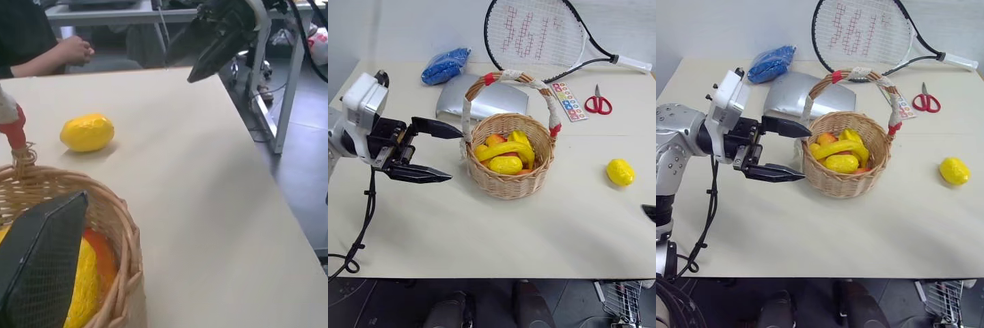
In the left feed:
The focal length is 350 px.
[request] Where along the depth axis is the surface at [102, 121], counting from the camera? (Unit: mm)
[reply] 512
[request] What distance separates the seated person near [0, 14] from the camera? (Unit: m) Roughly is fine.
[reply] 0.96
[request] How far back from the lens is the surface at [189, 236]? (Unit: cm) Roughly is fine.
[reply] 38
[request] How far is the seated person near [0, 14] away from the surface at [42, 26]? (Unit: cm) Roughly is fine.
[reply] 13
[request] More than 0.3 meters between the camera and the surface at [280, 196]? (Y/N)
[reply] Y
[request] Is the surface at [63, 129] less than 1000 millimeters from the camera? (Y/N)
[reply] Y
